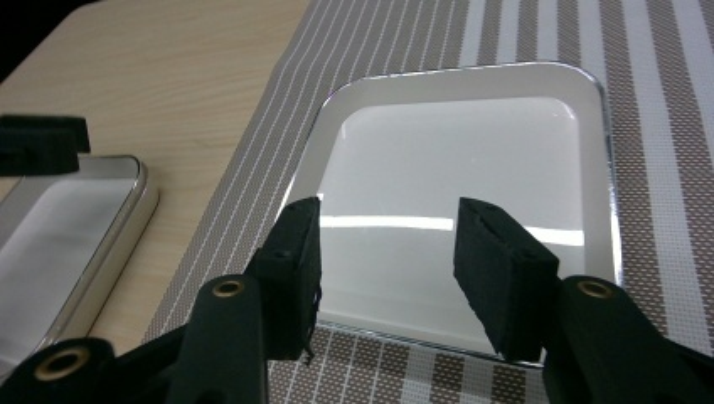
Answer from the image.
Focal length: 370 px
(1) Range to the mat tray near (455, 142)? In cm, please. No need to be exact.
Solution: about 21cm
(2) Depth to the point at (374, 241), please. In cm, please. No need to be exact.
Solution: about 19cm
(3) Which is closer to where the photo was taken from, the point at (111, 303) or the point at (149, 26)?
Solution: the point at (111, 303)
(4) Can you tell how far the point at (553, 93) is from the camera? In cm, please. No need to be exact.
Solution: about 20cm
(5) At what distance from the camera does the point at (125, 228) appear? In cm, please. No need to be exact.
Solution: about 23cm
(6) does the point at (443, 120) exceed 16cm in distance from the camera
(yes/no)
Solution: yes
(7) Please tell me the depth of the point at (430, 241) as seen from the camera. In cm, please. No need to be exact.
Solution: about 18cm
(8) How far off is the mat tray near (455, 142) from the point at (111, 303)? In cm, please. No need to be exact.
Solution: about 23cm
